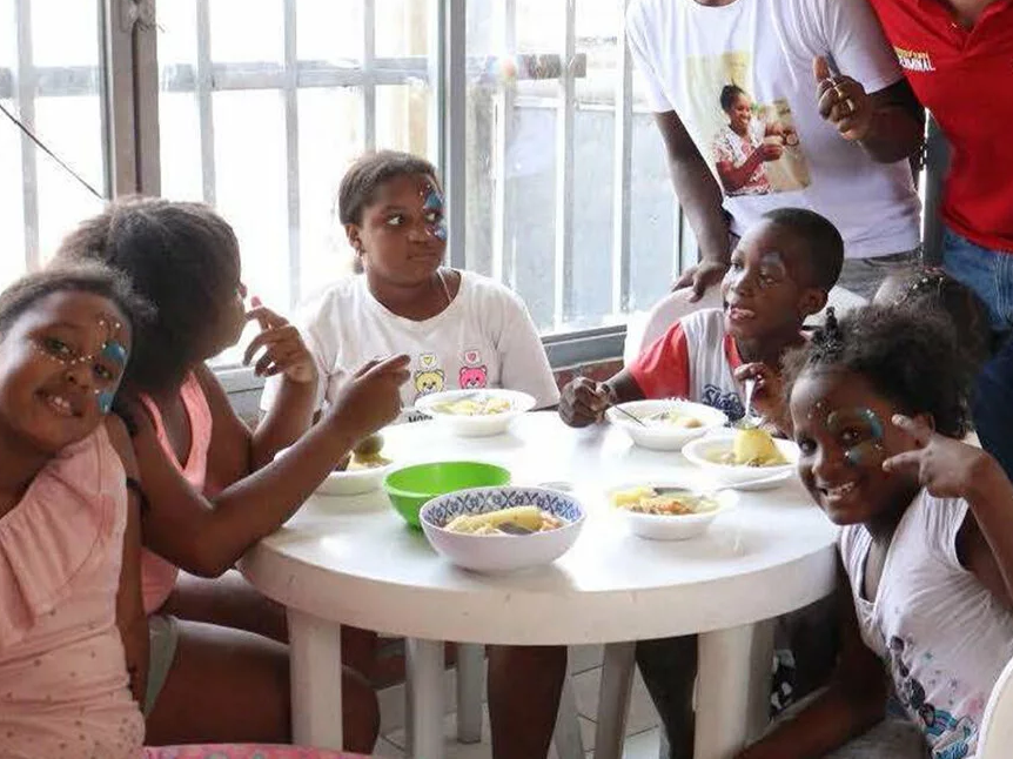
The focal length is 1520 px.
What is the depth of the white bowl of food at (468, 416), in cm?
222.7
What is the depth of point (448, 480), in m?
1.92
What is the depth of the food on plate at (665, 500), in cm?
180.6
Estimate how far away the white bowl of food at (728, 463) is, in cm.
200.0
